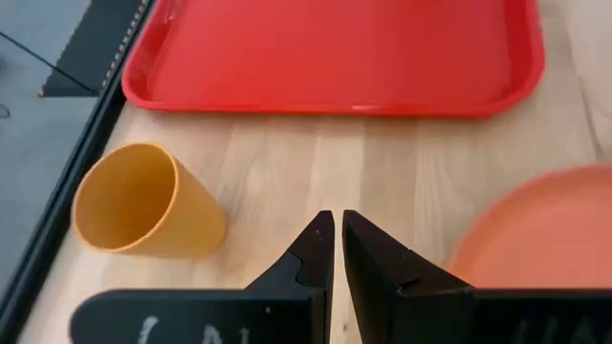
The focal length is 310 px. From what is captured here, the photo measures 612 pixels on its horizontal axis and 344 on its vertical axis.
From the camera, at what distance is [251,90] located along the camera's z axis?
348 mm

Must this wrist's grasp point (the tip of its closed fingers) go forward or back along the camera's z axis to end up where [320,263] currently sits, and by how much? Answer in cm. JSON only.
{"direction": "back", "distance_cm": 4.2}

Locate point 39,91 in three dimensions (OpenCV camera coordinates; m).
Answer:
(-1.642, -0.513, 1.871)

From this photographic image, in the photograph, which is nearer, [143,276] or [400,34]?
[143,276]

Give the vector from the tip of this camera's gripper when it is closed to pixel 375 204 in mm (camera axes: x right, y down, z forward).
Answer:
(48, 7, 162)

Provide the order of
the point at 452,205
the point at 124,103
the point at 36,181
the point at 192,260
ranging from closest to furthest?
the point at 452,205 < the point at 192,260 < the point at 124,103 < the point at 36,181

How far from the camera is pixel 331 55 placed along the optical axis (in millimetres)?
344

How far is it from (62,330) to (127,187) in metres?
0.166

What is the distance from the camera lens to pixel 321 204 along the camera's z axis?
0.925 ft

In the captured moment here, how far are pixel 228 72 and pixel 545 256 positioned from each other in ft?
1.165

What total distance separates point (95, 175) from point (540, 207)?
1.090 ft

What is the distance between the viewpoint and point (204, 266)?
0.281 metres

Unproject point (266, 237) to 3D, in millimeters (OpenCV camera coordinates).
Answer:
(-38, 56, 280)

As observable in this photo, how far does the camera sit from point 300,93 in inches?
13.07

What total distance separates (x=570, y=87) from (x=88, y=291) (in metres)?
0.488

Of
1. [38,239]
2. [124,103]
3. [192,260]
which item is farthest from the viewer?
[124,103]

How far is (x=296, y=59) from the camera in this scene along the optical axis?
0.352 metres

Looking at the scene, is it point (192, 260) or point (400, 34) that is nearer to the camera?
point (192, 260)

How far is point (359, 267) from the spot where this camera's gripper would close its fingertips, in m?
0.027

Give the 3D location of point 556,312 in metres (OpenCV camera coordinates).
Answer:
(0.028, 0.016, 0.035)

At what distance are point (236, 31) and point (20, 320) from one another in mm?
379

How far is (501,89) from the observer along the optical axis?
0.288m

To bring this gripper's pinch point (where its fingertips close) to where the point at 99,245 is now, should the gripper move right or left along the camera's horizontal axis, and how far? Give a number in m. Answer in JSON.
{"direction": "left", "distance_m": 0.147}

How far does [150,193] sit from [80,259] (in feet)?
0.450

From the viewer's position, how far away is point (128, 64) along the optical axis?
0.376m

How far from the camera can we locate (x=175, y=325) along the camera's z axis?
0.118ft

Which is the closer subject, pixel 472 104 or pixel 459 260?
pixel 459 260
